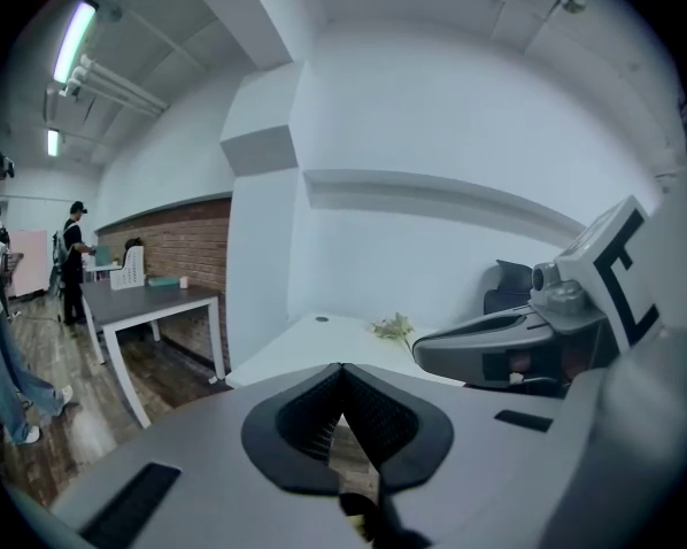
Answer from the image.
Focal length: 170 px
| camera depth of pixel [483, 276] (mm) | 819 |
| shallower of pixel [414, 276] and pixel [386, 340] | pixel [386, 340] |
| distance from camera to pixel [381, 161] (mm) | 724 |
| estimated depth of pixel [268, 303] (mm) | 836 |
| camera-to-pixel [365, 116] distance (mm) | 717 |
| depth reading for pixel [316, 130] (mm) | 766 |
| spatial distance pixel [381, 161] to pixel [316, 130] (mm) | 402 |
